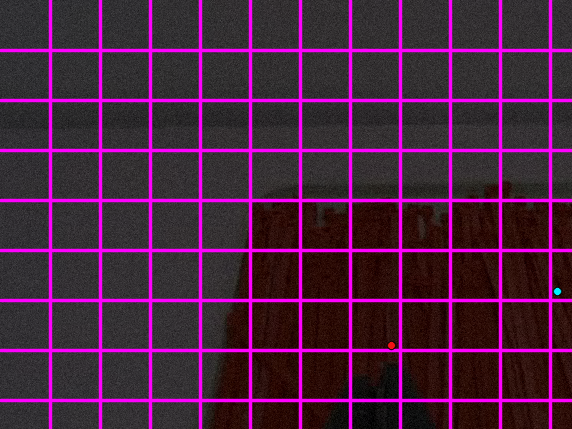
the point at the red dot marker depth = 0.327 m.
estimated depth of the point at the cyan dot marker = 0.347 m.
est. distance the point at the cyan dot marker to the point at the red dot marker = 0.111 m.
